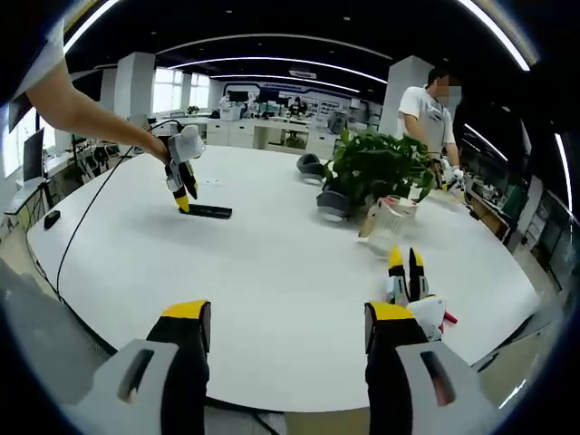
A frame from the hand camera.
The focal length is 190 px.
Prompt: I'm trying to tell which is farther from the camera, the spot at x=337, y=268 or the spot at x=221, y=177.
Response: the spot at x=221, y=177

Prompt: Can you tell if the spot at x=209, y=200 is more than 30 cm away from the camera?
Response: yes

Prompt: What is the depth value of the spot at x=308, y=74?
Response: 423.7 cm

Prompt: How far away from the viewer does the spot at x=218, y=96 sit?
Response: 525.3 cm

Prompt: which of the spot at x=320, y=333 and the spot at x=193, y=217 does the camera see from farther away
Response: the spot at x=193, y=217

